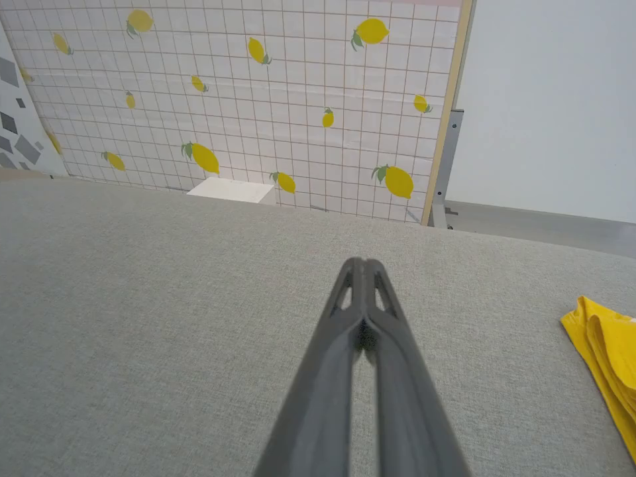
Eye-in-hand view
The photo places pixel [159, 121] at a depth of 40.1 inches.
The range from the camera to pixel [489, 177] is 39.3 inches.
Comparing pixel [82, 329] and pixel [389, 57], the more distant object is pixel [389, 57].
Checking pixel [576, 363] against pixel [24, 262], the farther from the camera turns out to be pixel [24, 262].
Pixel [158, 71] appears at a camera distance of 36.5 inches.
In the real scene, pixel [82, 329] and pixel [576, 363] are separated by 15.8 inches, point to point.
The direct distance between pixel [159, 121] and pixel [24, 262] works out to 30.4 inches.
